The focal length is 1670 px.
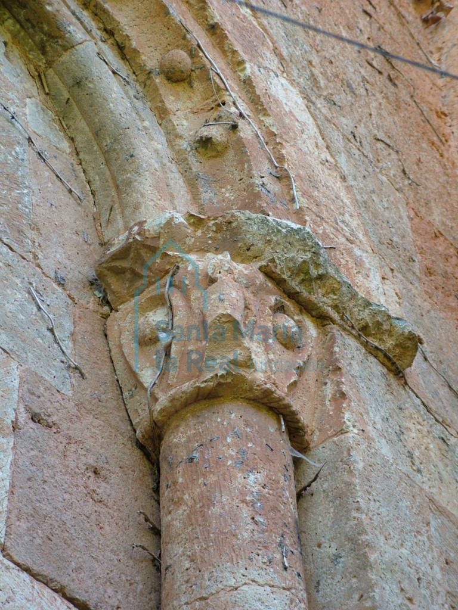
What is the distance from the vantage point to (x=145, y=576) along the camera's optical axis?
13.0 feet

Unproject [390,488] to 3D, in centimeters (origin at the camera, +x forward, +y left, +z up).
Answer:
(439, -43, -48)

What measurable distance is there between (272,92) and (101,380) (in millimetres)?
2395

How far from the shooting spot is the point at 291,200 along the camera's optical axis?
5.77 metres

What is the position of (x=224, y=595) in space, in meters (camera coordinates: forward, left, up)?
(3.52, 0.01, -0.61)

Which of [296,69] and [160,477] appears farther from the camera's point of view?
[296,69]

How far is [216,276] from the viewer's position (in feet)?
15.3

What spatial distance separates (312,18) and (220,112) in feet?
8.56

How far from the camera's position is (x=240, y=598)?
350 cm

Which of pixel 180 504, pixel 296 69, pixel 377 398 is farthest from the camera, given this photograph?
pixel 296 69

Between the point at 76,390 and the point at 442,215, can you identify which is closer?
the point at 76,390

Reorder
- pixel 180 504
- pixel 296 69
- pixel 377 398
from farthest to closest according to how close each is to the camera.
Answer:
pixel 296 69 → pixel 377 398 → pixel 180 504

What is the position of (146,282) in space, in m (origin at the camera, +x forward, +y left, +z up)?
(4.95, 0.24, 0.07)

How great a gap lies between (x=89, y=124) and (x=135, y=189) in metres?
0.51

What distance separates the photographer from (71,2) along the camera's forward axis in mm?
6316

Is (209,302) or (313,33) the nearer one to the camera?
(209,302)

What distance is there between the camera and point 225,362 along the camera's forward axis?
422 cm

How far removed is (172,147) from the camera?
597 cm

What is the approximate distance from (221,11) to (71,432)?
320cm

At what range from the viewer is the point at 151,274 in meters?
4.95

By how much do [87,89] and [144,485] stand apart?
1.97 m

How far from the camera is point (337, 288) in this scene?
17.0ft

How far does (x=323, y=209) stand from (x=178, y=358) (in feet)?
5.75
